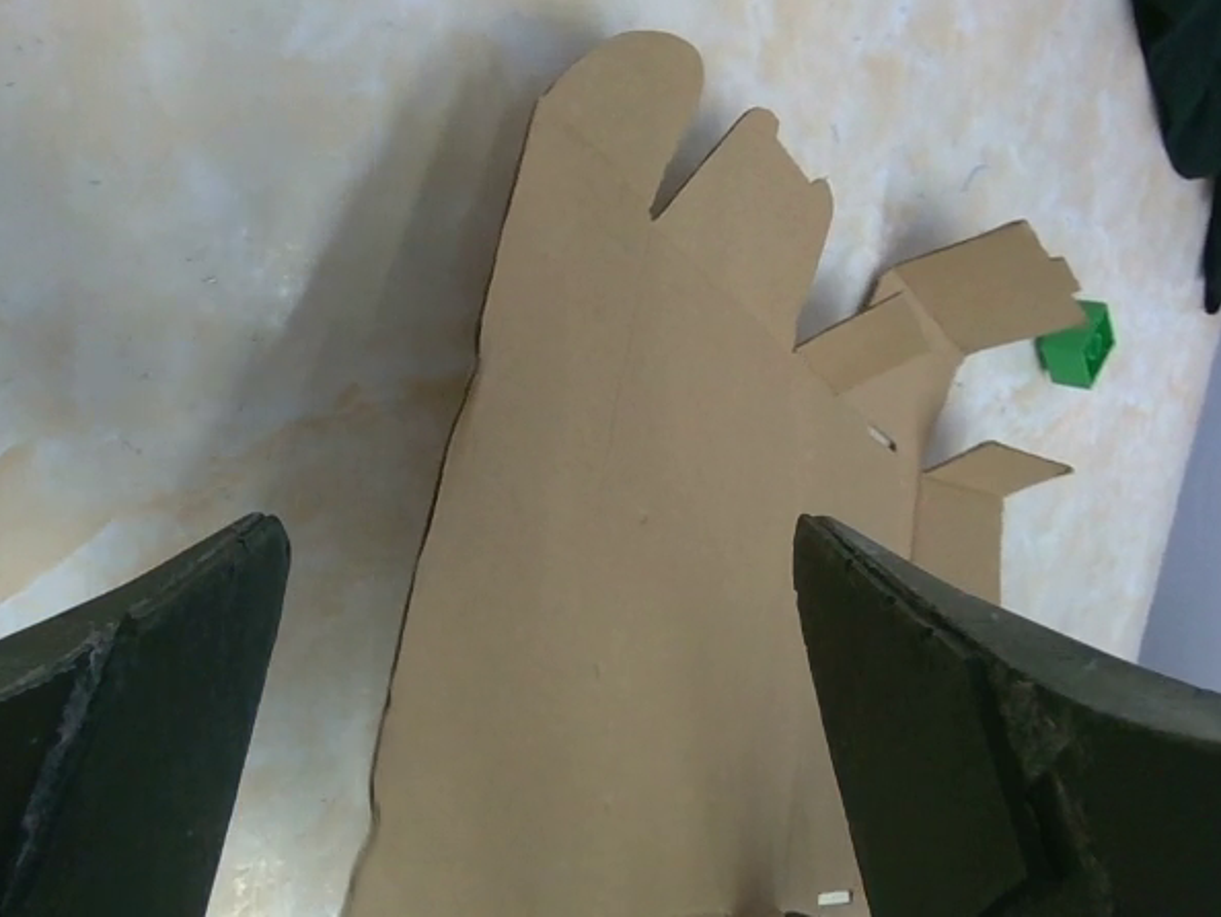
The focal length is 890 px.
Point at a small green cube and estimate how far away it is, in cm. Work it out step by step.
Pixel: (1076, 356)
Opposite edges: (1049, 375), (1110, 323)
Size in pixels = √((1110 - 1049)² + (375 - 323)²) = 80 px
Real size ≈ 3.8 cm
Distance from the camera = focal length × real size / size in pixels = 890 × 3.8 / 80 = 42.3 cm
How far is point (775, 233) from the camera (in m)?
0.28
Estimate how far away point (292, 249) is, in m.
0.20
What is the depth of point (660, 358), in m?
0.25
